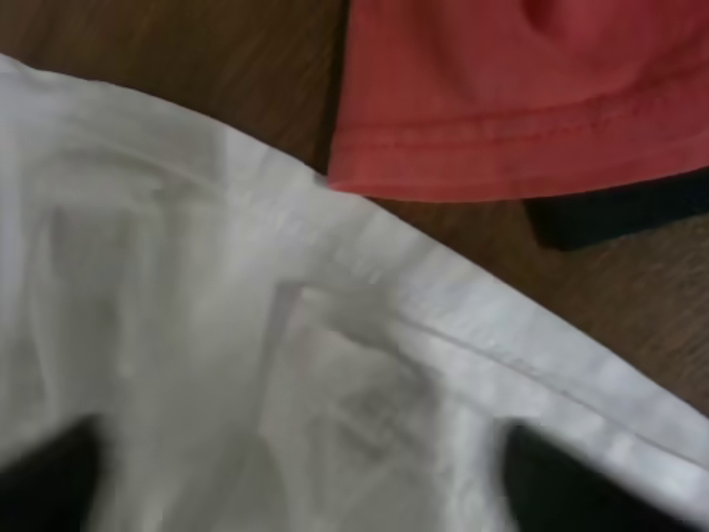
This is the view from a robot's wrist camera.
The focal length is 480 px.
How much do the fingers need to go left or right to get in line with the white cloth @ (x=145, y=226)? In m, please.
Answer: Left by 0.053 m.
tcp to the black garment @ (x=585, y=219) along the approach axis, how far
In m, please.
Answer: 0.032 m.
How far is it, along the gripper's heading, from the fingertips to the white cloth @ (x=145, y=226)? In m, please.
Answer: 0.080 m.
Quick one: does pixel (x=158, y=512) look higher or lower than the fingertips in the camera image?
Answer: Lower.
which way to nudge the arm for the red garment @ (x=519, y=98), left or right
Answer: Right.
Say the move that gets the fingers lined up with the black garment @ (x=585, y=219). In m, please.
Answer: Right by 0.065 m, then up by 0.035 m.
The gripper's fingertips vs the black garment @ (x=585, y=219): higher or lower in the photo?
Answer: Lower.
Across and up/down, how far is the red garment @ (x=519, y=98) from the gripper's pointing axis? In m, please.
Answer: Right by 0.050 m, then up by 0.060 m.
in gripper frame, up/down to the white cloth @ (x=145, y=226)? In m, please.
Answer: Up by 0.016 m.
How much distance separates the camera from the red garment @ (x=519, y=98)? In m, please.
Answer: 0.110 m.
